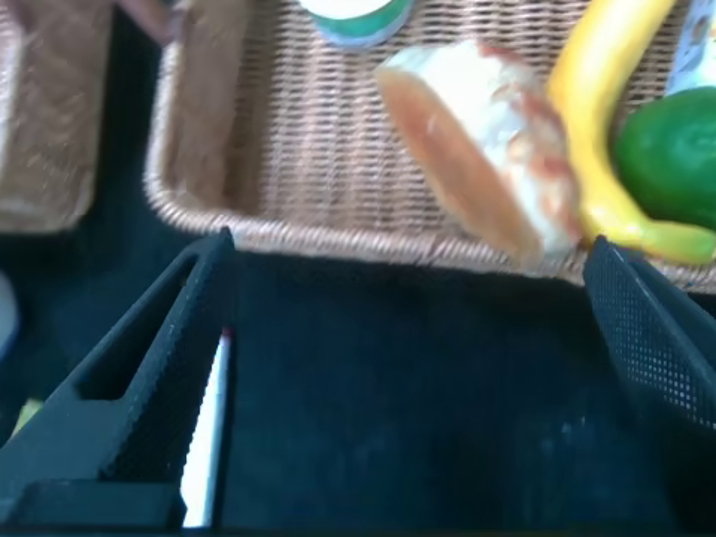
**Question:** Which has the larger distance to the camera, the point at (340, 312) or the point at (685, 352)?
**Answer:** the point at (340, 312)

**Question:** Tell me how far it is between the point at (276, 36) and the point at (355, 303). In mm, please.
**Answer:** 164 millimeters

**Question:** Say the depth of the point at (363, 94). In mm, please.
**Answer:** 278 millimeters

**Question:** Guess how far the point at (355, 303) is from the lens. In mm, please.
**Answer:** 269 millimeters

